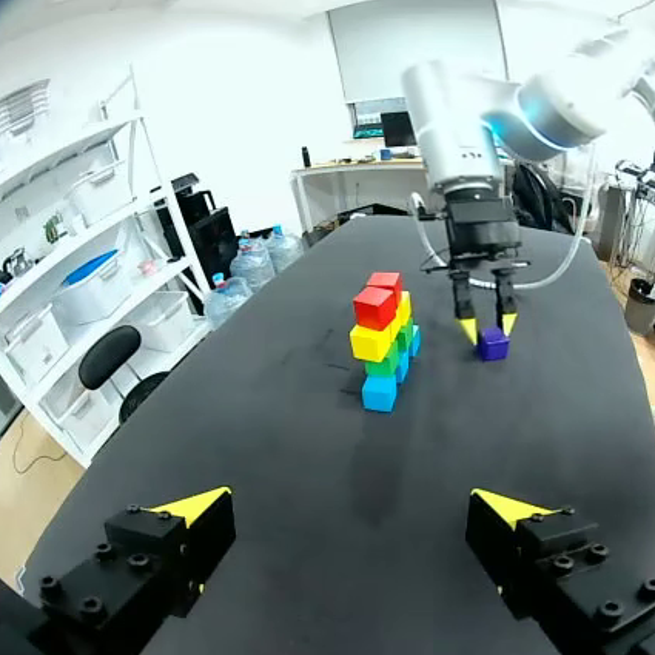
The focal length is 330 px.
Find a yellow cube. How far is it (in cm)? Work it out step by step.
Position in the image: (370, 344)
Opposite edges: (352, 344), (392, 342)
Size in pixels = sqrt((392 - 352)**2 + (344 - 342)**2) = 40 px
Real size ~ 4.1 cm
Depth = focal length * real size / size in pixels = 330 * 4.1 / 40 = 33.8 cm
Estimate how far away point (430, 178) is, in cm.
32.8
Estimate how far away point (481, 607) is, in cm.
19.1
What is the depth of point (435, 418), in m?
0.338
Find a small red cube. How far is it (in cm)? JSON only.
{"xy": [381, 279], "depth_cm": 33.0}
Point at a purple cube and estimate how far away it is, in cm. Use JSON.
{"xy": [493, 344], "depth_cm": 36.7}
